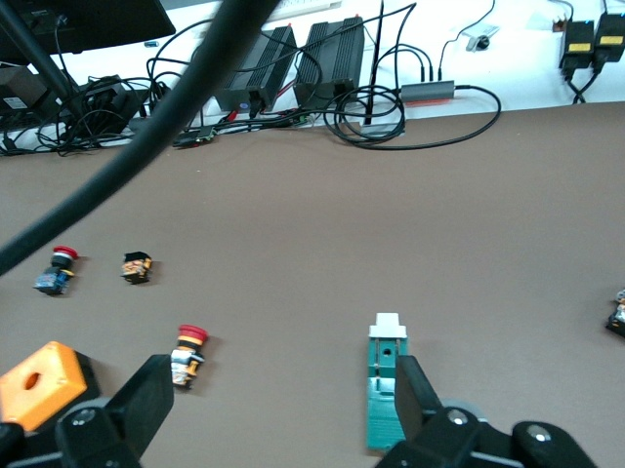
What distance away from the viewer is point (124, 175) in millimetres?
115

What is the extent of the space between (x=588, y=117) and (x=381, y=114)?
0.328 metres

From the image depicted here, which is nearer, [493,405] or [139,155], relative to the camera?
[139,155]

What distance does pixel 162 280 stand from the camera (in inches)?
23.29

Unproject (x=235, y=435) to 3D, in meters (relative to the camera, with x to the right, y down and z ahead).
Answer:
(-0.092, 0.228, 0.434)

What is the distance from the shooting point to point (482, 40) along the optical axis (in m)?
0.768

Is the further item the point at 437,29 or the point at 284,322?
the point at 437,29

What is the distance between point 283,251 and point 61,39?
72.7 cm

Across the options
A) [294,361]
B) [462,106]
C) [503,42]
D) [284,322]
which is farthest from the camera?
[503,42]

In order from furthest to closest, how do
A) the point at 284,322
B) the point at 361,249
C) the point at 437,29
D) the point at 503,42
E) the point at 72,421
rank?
the point at 437,29
the point at 503,42
the point at 361,249
the point at 284,322
the point at 72,421

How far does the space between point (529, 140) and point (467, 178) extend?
123mm

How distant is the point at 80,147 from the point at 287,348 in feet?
2.392

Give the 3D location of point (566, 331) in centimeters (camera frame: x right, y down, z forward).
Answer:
(28.1, 10.5, 41.9)

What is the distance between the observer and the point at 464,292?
1.549 feet

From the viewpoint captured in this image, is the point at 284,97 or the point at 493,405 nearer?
the point at 493,405

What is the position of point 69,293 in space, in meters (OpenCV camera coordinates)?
(-0.405, 0.092, 0.620)

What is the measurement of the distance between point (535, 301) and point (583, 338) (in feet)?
0.194

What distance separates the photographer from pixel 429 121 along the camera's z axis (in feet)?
2.184

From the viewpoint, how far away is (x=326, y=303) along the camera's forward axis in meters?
0.506

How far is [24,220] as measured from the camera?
0.763 meters

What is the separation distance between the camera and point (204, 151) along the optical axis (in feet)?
2.492

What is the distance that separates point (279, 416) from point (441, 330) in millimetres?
216

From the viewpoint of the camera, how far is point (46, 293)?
2.069 feet
